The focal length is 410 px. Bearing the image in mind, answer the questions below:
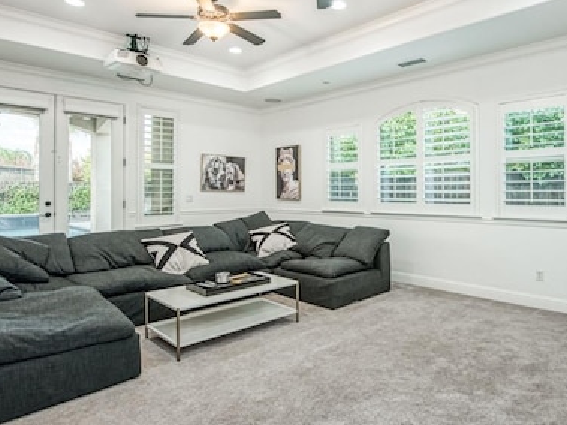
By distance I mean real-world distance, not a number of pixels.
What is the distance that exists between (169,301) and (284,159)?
3960mm

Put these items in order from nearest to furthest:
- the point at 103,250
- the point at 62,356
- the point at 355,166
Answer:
the point at 62,356 → the point at 103,250 → the point at 355,166

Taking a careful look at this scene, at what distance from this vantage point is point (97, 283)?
436 centimetres

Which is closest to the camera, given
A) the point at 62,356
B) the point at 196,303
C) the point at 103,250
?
the point at 62,356

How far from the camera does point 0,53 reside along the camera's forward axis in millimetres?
4919

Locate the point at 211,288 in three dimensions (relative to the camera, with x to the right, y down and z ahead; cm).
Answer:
(-60, 66, 391)

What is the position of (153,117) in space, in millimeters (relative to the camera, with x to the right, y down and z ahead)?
(-1861, -1427, 6388)

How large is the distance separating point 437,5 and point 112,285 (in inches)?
163

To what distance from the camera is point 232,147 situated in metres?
7.27

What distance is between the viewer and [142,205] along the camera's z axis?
6343 mm

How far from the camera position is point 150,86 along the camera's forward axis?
593 centimetres

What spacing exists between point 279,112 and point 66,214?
3.53 metres

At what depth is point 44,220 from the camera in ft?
18.4

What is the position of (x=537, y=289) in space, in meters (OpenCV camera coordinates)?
(2.73, 0.83, 4.11)

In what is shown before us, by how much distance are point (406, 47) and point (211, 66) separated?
116 inches

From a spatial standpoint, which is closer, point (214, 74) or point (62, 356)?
point (62, 356)

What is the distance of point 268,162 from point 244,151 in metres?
0.46

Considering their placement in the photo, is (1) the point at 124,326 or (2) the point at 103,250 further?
(2) the point at 103,250

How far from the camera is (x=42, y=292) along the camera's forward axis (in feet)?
12.6

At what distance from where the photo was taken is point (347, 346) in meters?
3.49

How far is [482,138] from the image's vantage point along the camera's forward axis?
448cm

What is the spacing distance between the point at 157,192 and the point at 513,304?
16.6 ft
